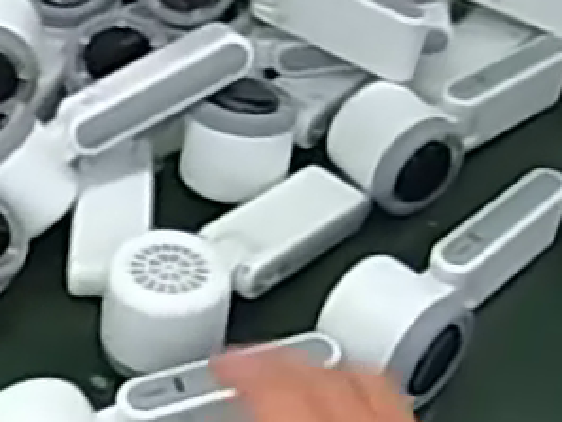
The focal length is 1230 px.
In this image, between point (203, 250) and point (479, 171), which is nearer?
point (203, 250)

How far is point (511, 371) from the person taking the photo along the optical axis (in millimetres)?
657

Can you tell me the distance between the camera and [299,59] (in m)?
0.704

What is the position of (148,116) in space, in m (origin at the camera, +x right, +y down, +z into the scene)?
(-0.067, -0.048, 0.624)

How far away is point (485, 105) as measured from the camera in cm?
68.8

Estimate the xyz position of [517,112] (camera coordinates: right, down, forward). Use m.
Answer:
(0.138, -0.057, 0.714)

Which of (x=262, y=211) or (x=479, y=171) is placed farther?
(x=479, y=171)

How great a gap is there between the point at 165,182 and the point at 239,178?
4.0 cm

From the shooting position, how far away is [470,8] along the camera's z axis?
2.486ft

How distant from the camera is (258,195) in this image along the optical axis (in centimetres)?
63.6

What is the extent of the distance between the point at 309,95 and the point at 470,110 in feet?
0.302

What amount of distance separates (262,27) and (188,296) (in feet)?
0.694

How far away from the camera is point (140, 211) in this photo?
631mm

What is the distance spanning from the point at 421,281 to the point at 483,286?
0.162 feet

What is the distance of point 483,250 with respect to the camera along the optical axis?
0.605 m

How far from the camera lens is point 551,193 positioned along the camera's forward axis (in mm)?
638

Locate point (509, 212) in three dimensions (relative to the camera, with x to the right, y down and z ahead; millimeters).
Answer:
(116, 1, 623)

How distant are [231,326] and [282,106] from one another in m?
0.130

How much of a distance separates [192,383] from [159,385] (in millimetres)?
14

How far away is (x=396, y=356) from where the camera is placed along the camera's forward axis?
0.547m
